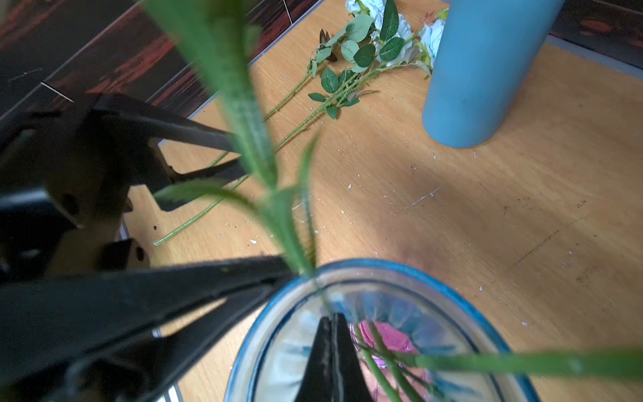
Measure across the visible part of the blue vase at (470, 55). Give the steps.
Actual size ≈ 8.6 cm
Edge pixels: (441, 40), (521, 81)
Size in pixels = √((521 - 441)² + (81 - 40)²) = 90 px
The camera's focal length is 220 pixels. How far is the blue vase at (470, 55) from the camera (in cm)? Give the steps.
Distance from the camera = focal length · actual size / size in pixels = 220 · 8.6 / 90 = 21.0 cm
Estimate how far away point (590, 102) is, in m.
0.292
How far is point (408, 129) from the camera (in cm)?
34.6
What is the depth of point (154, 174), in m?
0.126
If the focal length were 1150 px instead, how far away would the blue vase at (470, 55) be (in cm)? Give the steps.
Distance from the camera = focal length · actual size / size in pixels = 1150 · 8.6 / 90 = 109.9 cm
